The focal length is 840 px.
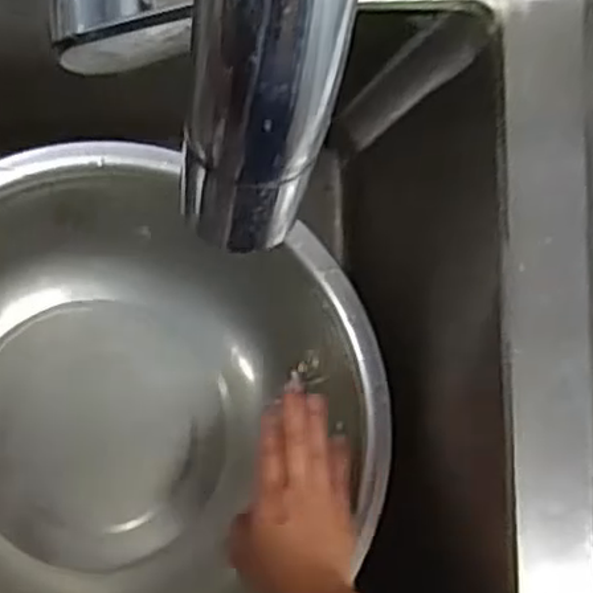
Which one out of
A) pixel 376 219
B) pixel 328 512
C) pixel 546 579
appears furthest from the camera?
pixel 376 219

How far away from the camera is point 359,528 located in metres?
0.568

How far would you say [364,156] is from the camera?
0.667 metres

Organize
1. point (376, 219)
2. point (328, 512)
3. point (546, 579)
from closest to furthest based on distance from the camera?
point (546, 579) < point (328, 512) < point (376, 219)

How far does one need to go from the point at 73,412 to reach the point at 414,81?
0.311 metres

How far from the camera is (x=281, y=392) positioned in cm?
58.9

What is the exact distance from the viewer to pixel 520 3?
47.1 centimetres

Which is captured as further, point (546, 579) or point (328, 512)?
point (328, 512)

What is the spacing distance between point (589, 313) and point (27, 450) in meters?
0.365

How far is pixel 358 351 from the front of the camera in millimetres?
584

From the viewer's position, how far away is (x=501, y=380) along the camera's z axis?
0.467 m

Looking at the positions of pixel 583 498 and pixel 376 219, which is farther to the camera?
pixel 376 219

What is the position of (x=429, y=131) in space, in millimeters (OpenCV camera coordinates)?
(76, -95, 554)

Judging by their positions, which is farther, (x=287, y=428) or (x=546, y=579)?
(x=287, y=428)

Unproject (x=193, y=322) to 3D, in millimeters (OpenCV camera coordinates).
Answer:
(-73, 19, 594)

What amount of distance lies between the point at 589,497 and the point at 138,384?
29.9 cm

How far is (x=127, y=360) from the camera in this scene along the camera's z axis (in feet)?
1.931

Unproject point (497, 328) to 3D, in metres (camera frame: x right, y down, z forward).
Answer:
(0.103, 0.020, 0.473)

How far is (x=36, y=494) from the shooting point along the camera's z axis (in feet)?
1.857

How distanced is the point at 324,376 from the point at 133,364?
0.135m

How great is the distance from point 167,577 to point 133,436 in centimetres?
10.6

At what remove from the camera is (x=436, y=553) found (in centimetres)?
51.2

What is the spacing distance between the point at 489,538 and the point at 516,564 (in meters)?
0.023
